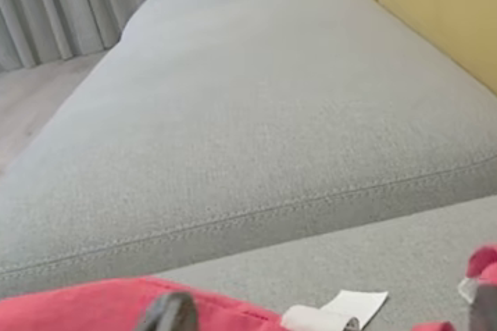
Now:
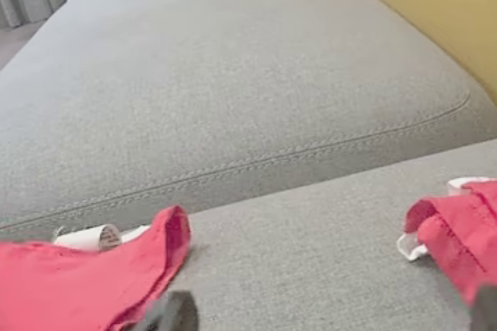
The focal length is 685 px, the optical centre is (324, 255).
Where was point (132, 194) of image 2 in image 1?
[192, 228]
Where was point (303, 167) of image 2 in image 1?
[356, 206]
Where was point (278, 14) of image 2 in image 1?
[330, 55]
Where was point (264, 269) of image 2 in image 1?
[328, 308]
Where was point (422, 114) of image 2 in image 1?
[473, 156]
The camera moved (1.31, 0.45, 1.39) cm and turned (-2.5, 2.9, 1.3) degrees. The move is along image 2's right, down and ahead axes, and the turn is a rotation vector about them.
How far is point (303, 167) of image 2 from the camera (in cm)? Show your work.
Same point in image 1: (356, 206)
Lens distortion: small
Without the rotation = (356, 206) rotated by (2.5, -2.9, -1.3) degrees = (320, 176)
Parallax in x = 320 − 303 = 17 px
Pixels from centre = 320 − 324 = -4 px
Depth = (focal length × move right − pixels from centre × move ahead) ÷ parallax = (685 × 1.31 − (-4) × 1.39) ÷ 17 = (897.35 − (-5.56)) ÷ 17 = 902.91 ÷ 17 = 53.1 cm
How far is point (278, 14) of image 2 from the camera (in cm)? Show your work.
Same point in image 1: (330, 55)
Lens distortion: small
Without the rotation = (330, 55) rotated by (2.5, -2.9, -1.3) degrees = (290, 22)
Parallax in x = 290 − 278 = 12 px
Pixels from centre = 290 − 324 = -34 px
Depth = (focal length × move right − pixels from centre × move ahead) ÷ parallax = (685 × 1.31 − (-34) × 1.39) ÷ 12 = (897.35 − (-47.26)) ÷ 12 = 944.61 ÷ 12 = 78.7 cm
